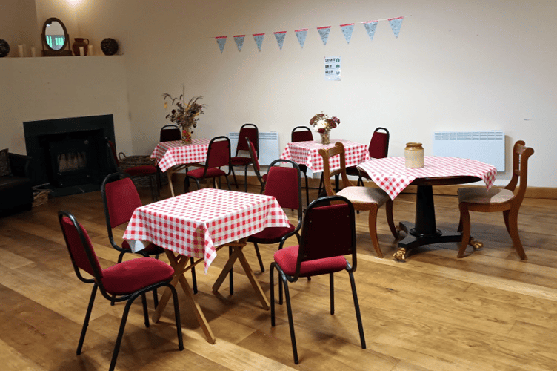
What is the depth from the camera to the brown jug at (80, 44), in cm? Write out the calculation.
Edge pixels: (79, 37), (79, 56)
Actual size parallel to the image plane ≈ 28.4 cm
Apparent size = 56 - 37 = 19 px
Focal length ≈ 530 px
Distance = focal length · actual size / apparent size = 530 · 28.4 / 19 = 792.2 cm
